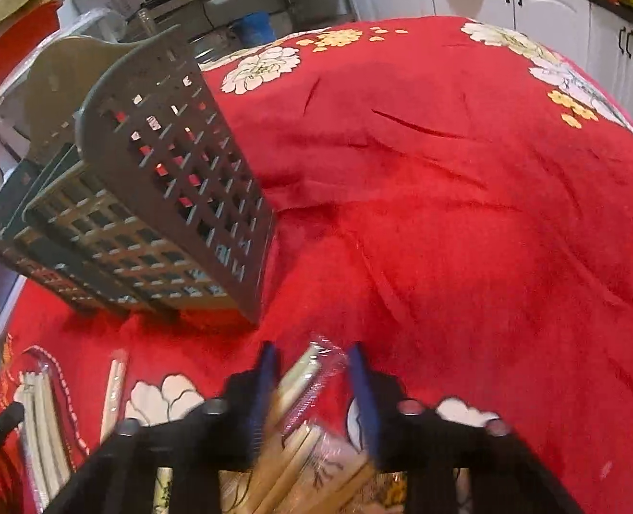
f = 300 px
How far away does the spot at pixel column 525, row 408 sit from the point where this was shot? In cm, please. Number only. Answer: 8.1
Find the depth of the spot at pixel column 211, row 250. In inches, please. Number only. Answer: 4.3
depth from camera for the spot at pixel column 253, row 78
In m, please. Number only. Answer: 0.300
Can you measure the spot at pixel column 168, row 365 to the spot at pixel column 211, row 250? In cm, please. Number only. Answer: 7.3
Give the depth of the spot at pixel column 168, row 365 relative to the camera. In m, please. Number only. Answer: 0.132
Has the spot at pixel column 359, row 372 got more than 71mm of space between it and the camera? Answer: yes
